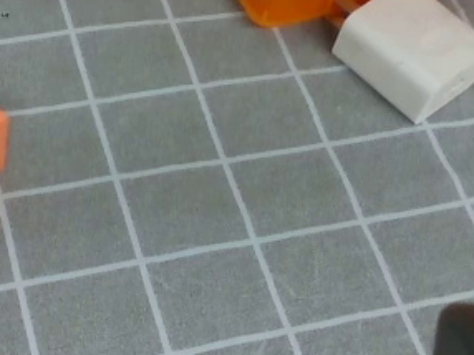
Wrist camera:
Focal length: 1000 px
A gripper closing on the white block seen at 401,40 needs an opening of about 60 mm.
